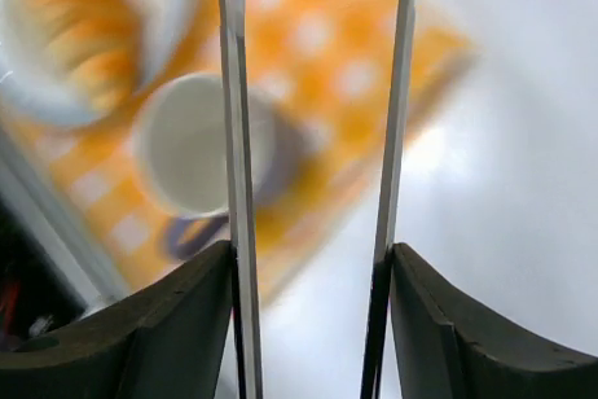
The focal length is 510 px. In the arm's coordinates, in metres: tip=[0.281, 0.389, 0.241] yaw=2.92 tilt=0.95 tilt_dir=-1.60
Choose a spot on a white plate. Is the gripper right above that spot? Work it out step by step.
White plate: pixel (31, 87)
Spot straight below the gripper: (403, 231)
Error right in the image ≈ -0.286 m
Error up in the image ≈ 0.112 m
Image right, in the arm's axes = (cos(yaw), sin(yaw)) = (cos(2.92), sin(2.92)) = (-0.976, 0.220)
Image up, in the arm's axes = (-sin(yaw), cos(yaw)) = (-0.220, -0.976)
Move = error right * image right + error up * image up = -0.286 * (-0.976, 0.220) + 0.112 * (-0.220, -0.976) = (0.254, -0.172) m
New position = tip + move = (0.281, 0.389) + (0.254, -0.172) = (0.535, 0.217) m
Distance to move = sqrt(0.254^2 + (-0.172)^2) = 0.307 m
Lined up (within 0.02 m)? 0.307 >= 0.02, so no
